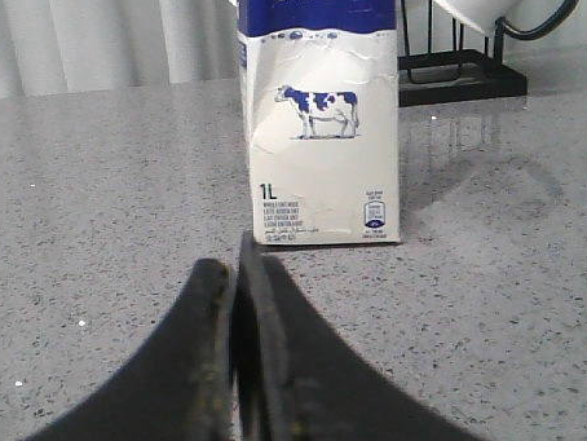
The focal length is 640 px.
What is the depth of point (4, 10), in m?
0.700
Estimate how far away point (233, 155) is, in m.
0.483
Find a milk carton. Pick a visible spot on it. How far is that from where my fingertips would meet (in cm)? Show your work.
Where the fingertips would meet: pixel (231, 339), depth ≈ 11.6 cm
Milk carton: pixel (322, 67), depth ≈ 29.7 cm
Ahead = object depth - fingertip depth = 29.7 - 11.6 = 18.1 cm
Right of the fingertips ≈ 4.2 cm
Down from the fingertips ≈ -7.5 cm
Distance = √(ahead² + right² + down²) = √(18.1² + 4.2² + (-7.5)²) = 20.0 cm
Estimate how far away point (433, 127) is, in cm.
49.6
